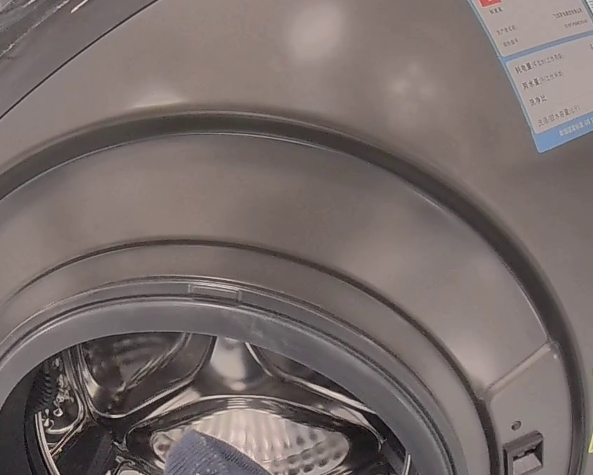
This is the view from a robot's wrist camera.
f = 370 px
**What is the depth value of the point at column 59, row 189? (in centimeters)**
13.9 centimeters

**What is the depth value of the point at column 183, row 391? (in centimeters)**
44.9 centimeters

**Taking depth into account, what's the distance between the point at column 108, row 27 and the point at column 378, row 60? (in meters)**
0.102 meters

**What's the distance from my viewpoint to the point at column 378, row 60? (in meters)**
0.137 meters

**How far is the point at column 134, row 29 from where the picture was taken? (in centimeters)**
12.8 centimeters

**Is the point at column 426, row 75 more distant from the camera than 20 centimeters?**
no

